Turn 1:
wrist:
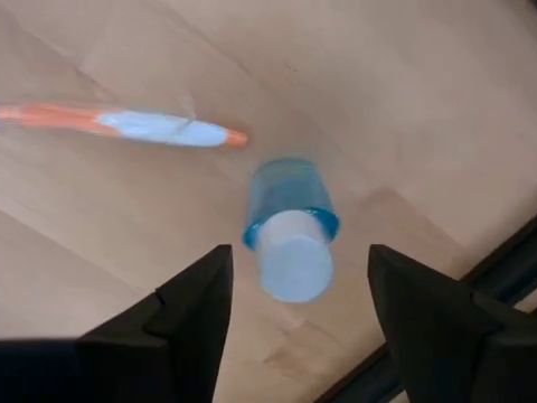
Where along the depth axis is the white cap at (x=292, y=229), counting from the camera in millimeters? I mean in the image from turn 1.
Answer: about 111 mm
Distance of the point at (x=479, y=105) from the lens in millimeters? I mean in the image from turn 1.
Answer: about 173 mm
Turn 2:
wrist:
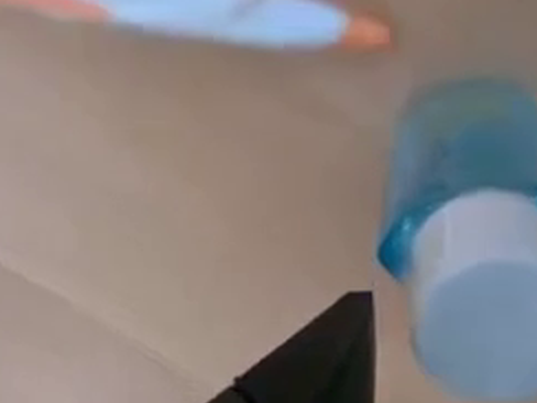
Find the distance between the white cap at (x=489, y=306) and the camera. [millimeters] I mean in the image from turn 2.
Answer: about 89 mm
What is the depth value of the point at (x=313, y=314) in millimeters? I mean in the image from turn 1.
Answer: about 227 mm
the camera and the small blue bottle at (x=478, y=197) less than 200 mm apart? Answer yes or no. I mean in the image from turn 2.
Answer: yes
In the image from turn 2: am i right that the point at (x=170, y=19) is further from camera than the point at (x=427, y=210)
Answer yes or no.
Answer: yes
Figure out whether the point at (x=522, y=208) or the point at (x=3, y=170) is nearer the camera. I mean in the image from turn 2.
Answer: the point at (x=522, y=208)
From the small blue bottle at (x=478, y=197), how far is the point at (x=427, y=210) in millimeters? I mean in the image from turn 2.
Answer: about 13 mm
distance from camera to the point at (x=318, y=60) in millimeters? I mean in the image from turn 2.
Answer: about 167 mm
